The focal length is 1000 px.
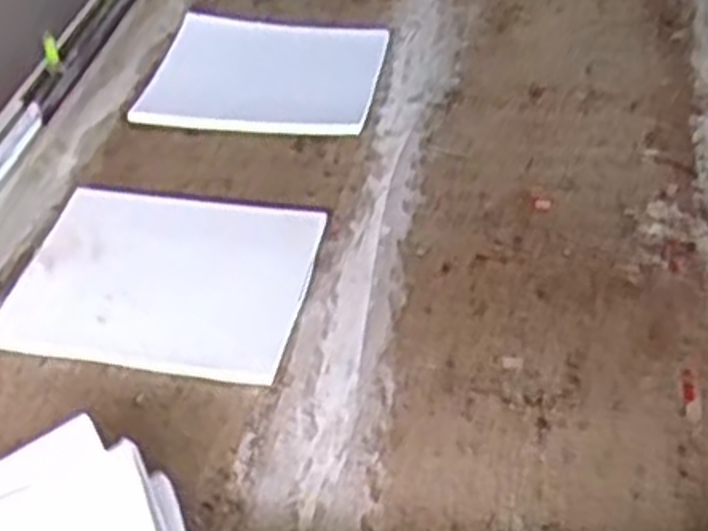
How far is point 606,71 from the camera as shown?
3.727ft

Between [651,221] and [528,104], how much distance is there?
21.0 centimetres

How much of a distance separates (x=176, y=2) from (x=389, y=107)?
0.374m

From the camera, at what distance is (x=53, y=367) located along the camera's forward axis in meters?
0.837

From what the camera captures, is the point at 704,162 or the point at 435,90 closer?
the point at 704,162

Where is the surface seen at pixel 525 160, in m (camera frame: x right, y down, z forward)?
(0.177, -0.108, 1.028)

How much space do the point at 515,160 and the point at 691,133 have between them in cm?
19.1

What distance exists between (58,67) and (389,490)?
2.127 feet

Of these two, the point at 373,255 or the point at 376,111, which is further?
the point at 376,111

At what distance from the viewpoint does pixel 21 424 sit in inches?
31.52

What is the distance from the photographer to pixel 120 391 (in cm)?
82.5

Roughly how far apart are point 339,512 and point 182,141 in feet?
1.635

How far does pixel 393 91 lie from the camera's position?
1114 mm

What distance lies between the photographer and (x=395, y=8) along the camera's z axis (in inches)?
49.46

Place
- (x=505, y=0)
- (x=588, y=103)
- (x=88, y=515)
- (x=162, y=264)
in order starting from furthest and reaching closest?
1. (x=505, y=0)
2. (x=588, y=103)
3. (x=162, y=264)
4. (x=88, y=515)

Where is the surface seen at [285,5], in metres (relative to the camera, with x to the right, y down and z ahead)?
(-0.087, -0.328, 1.250)

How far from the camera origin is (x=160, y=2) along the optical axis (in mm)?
1297

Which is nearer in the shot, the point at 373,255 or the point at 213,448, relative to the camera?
the point at 213,448

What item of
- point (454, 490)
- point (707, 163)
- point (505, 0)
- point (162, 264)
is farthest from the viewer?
point (505, 0)

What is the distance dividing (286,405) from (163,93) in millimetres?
445

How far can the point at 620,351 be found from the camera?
843 millimetres

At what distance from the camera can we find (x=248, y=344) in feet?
2.800

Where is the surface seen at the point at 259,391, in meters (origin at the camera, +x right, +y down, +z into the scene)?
(-0.078, 0.103, 0.823)
